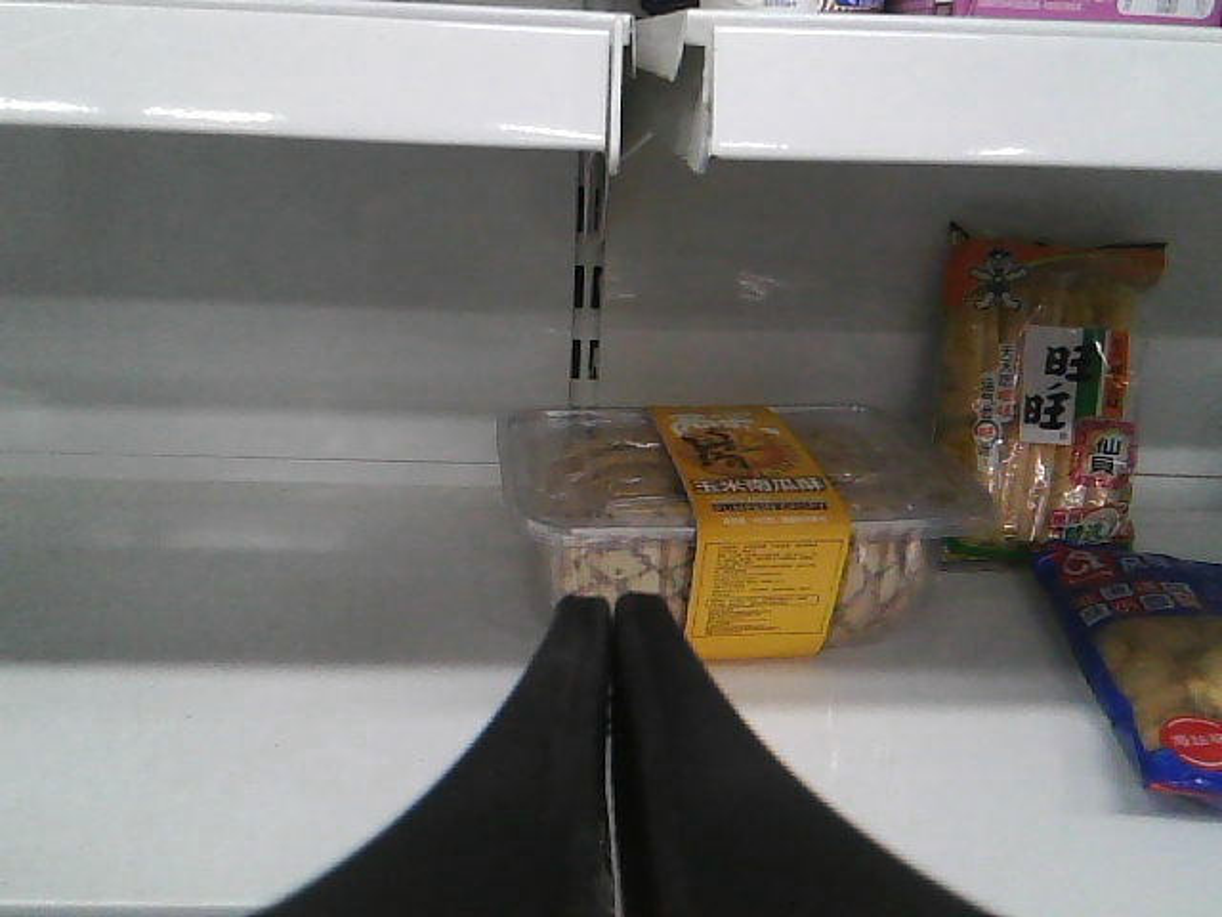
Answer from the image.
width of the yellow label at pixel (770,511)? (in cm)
7.4

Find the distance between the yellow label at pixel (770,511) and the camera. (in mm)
449

